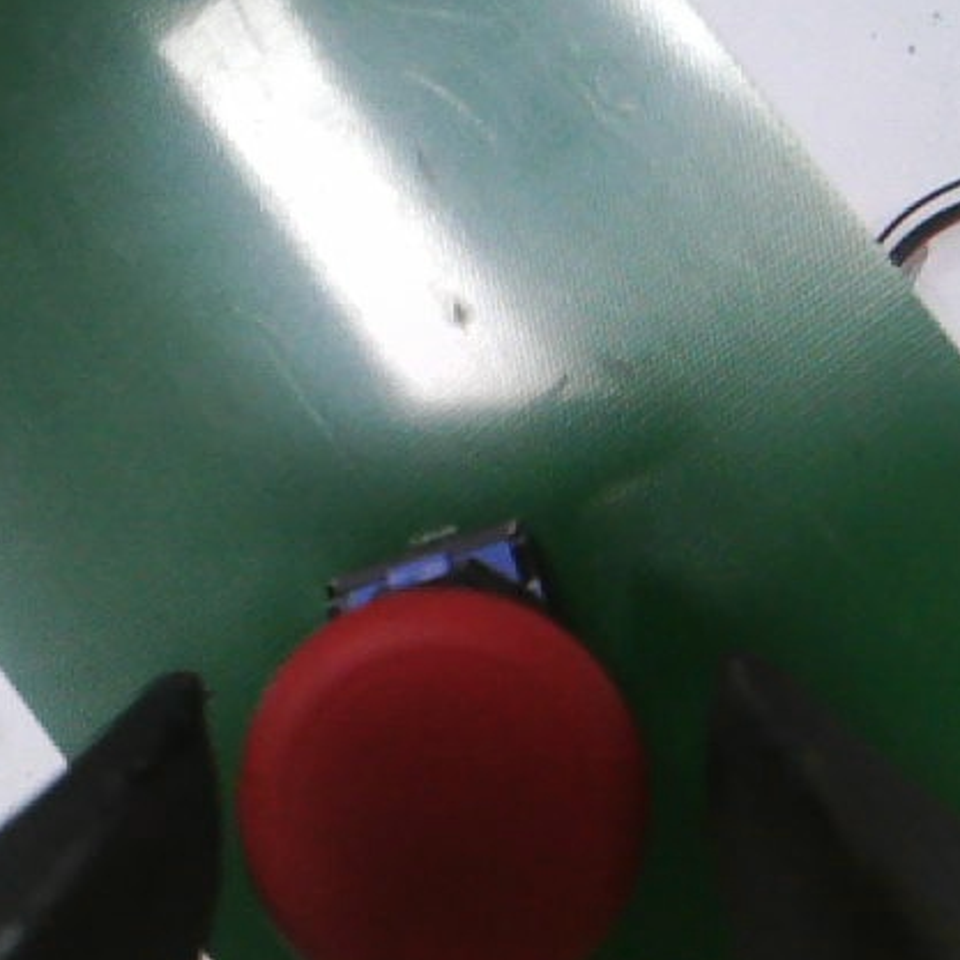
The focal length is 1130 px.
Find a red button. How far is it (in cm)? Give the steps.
Location: (443, 779)
Edges: (240, 802), (645, 802)
Span in the image = 645 - 240 = 405 px
True span ~ 3.9 cm
Depth = focal length * true span / span in the image = 1130 * 3.9 / 405 = 10.9 cm
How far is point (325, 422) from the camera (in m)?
0.179
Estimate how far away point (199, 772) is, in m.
0.116
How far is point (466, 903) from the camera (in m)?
0.105
